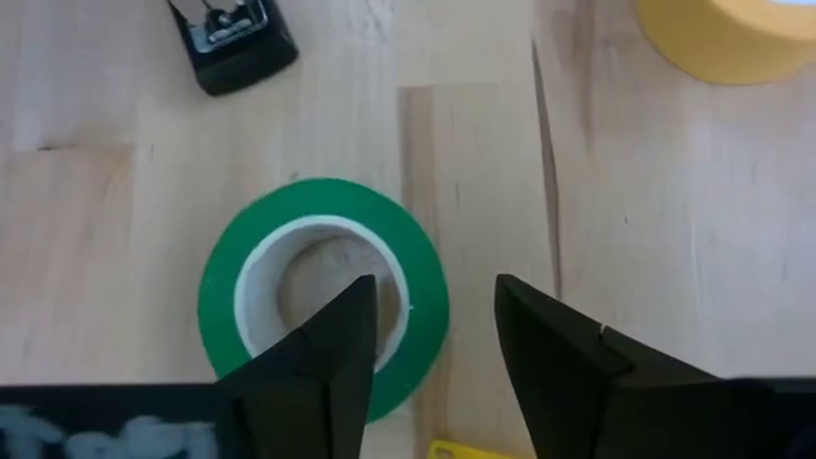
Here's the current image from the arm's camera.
* **left/right shift for the yellow bin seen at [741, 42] (m; positive means right):** +0.079
* **lateral correction for the green tape roll (m; positive means right):** -0.032
* **Camera frame vertical offset sign from the gripper axis for the green tape roll:** up
* **forward reach from fingertips to the yellow bin (m):** 0.025
